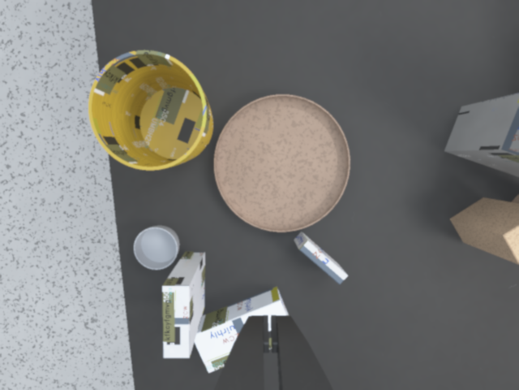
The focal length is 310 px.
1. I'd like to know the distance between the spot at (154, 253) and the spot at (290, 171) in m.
0.17 m
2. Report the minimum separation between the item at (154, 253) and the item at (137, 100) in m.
0.07 m
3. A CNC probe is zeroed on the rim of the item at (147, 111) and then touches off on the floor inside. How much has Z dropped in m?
0.09 m
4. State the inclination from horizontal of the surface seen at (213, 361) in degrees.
0°
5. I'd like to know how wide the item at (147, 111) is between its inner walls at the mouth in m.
0.08 m
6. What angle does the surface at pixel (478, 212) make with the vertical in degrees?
0°
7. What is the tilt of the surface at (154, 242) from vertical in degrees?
90°
